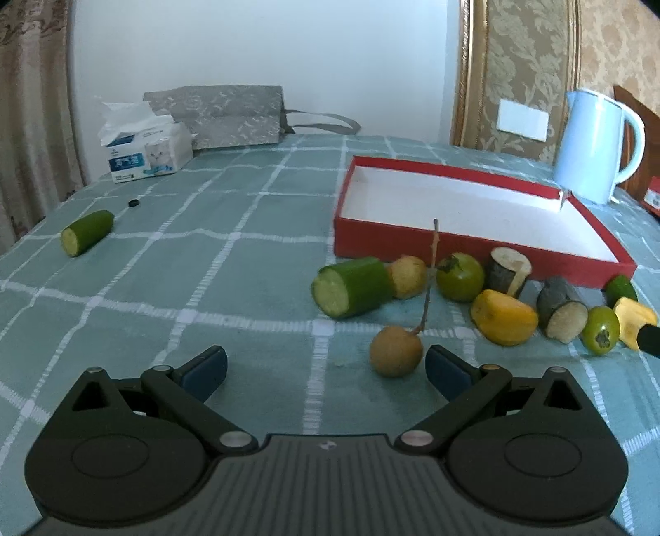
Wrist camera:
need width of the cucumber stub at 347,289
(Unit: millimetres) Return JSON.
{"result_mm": 32}
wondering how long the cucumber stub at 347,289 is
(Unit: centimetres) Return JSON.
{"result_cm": 4.9}
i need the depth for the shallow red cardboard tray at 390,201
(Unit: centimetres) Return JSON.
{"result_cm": 33.4}
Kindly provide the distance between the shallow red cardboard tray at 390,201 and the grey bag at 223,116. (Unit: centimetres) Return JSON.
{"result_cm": 38.9}
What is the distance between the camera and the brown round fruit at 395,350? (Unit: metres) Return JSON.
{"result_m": 0.146}
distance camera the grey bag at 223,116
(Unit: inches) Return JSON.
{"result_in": 20.0}
